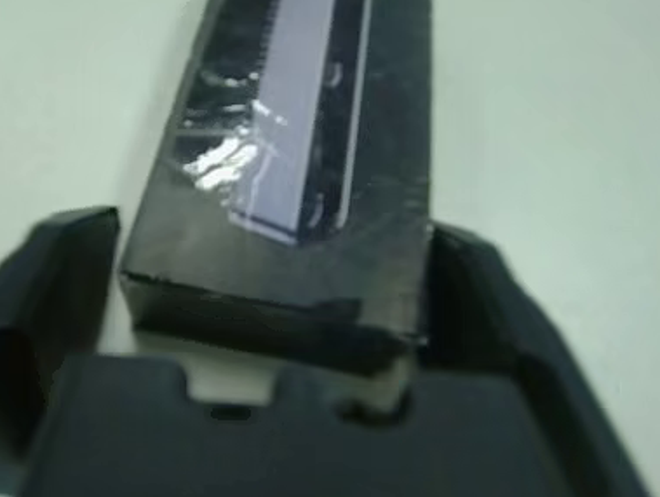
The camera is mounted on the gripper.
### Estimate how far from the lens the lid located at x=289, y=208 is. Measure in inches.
3.9 inches

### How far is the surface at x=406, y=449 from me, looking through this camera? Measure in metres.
0.052 metres

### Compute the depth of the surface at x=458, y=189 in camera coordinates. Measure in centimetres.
15.1 centimetres

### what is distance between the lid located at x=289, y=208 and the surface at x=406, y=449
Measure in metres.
0.056 metres

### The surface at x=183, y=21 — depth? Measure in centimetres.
16.2 centimetres

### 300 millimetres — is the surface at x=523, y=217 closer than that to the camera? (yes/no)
Yes

